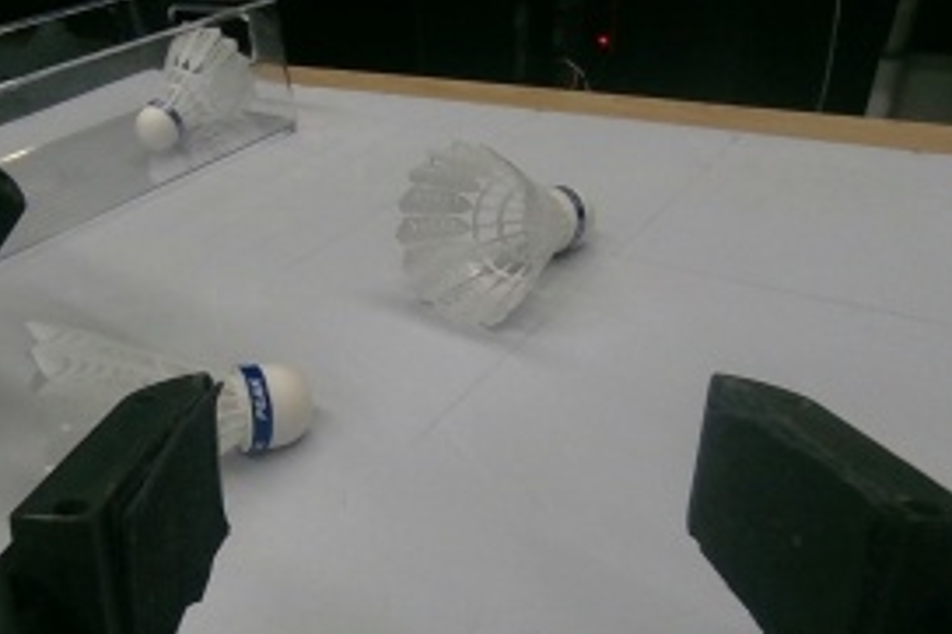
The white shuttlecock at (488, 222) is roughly 6.0 cm across.
